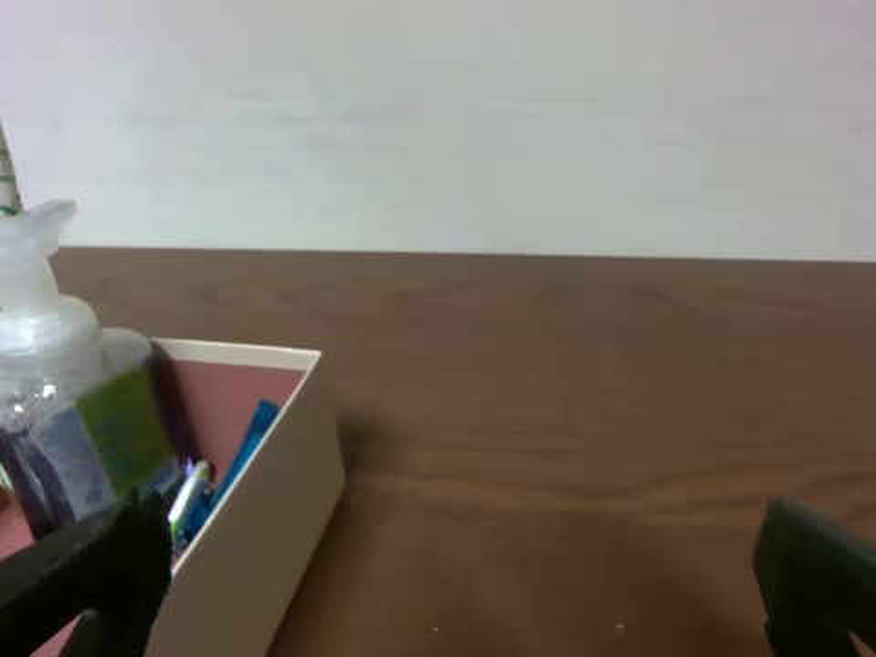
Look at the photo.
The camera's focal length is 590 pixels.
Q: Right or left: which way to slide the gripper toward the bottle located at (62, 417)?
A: Left
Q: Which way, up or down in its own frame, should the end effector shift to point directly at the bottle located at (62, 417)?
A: Down
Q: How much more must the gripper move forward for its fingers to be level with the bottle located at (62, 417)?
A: Roughly 14.2cm
